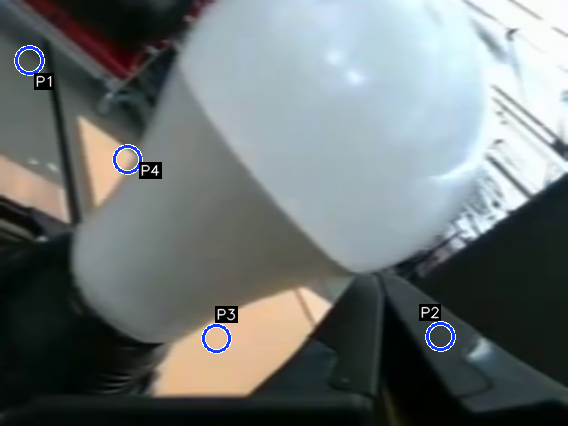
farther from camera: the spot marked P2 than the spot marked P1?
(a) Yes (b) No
(b) No
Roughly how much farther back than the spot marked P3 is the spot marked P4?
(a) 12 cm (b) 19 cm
(b) 19 cm
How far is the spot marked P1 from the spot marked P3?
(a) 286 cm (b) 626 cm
(a) 286 cm
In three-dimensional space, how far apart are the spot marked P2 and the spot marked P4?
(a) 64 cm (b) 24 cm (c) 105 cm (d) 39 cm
(c) 105 cm
